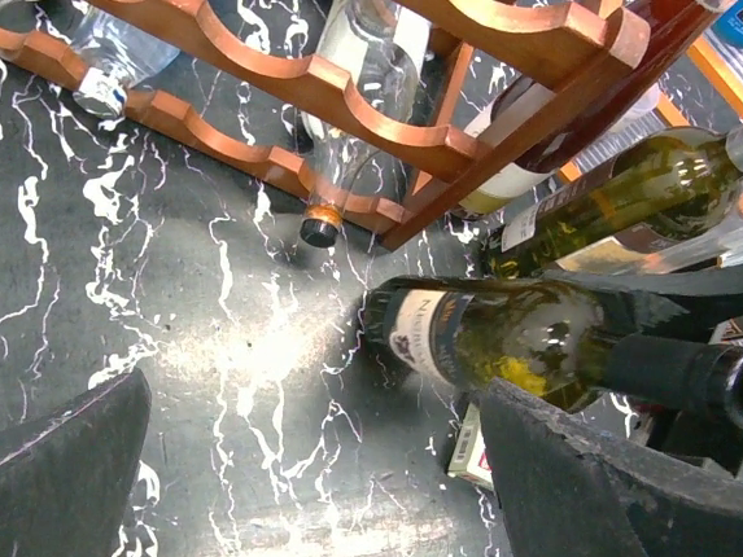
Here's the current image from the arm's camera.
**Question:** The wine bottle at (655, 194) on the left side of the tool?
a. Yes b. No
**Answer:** b

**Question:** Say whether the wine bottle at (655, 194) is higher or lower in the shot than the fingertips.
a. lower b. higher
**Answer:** b

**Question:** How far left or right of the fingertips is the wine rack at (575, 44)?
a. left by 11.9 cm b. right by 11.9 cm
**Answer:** b

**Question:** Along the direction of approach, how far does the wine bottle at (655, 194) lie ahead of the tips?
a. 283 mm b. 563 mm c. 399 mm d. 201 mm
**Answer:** d

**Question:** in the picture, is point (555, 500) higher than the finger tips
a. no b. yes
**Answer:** a

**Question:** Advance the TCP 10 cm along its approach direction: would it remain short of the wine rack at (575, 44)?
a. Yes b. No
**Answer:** a

